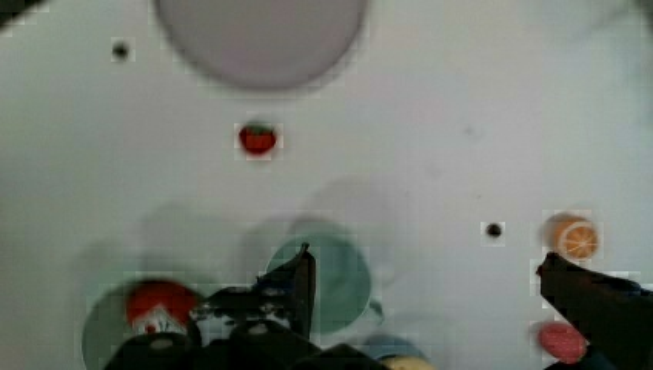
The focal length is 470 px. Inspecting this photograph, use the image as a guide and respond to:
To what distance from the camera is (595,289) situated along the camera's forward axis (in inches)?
5.45

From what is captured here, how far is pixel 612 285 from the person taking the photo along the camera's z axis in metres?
0.13

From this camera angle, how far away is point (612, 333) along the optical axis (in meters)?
0.13

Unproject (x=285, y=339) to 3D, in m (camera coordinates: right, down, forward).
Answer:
(-0.010, 0.033, 0.098)

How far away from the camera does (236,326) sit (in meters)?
0.11

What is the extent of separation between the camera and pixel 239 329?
10.3cm

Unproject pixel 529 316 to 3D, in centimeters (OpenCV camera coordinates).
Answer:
(21.3, 14.9, 52.0)

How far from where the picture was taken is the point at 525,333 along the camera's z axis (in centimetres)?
51.9

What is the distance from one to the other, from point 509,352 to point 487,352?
0.078 feet

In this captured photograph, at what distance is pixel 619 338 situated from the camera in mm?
126

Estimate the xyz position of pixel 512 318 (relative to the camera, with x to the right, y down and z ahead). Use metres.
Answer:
(0.194, 0.151, 0.520)

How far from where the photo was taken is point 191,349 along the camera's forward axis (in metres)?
0.10

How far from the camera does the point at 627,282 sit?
5.23 inches
